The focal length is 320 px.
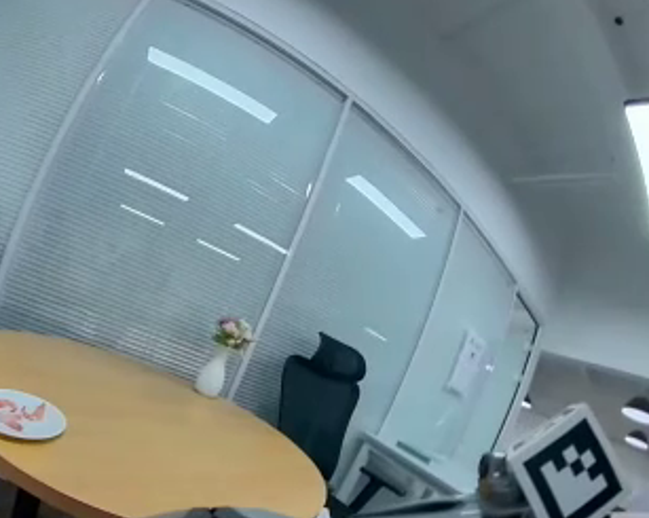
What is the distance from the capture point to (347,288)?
5.517ft

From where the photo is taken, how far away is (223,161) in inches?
51.73

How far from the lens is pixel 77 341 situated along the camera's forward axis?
0.86 m

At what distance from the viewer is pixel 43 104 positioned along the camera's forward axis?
89.1 cm

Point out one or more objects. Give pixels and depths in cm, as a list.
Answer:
- plate (15, 413): 26.4 cm

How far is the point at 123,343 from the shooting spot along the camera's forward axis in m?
1.01

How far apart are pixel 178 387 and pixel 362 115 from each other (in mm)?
1663

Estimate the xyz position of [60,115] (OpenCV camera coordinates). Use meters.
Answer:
(-0.918, -0.624, 0.931)

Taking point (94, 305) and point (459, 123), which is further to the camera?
point (459, 123)

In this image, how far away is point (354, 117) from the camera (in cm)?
178.6

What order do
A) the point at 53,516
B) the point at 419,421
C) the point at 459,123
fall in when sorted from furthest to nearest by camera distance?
the point at 459,123, the point at 419,421, the point at 53,516

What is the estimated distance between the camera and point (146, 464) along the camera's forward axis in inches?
13.97

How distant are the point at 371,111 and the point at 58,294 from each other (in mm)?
1801

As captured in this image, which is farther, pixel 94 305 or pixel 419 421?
pixel 419 421

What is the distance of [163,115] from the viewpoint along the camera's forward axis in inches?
46.25

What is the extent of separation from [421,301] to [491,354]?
1.15m

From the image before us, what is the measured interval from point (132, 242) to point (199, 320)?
41.9 cm

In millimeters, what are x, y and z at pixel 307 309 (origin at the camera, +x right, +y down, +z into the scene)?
(-74, 236, 1528)
